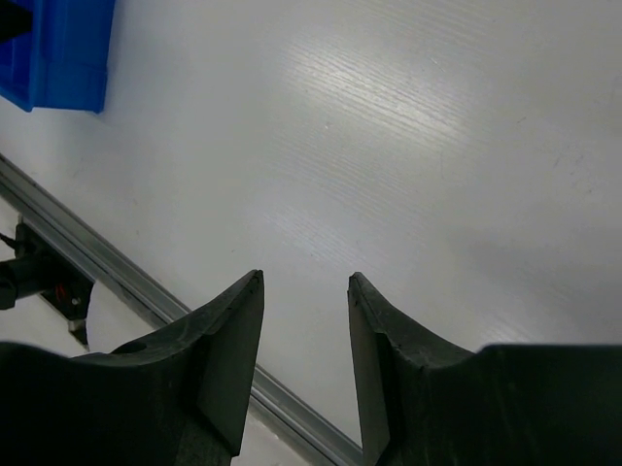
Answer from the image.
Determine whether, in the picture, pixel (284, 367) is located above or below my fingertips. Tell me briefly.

Pixel (284, 367) appears below the fingertips in the picture.

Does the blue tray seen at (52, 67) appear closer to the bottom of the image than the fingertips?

No.

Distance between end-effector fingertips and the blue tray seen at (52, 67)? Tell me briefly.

0.436 meters in a straight line.

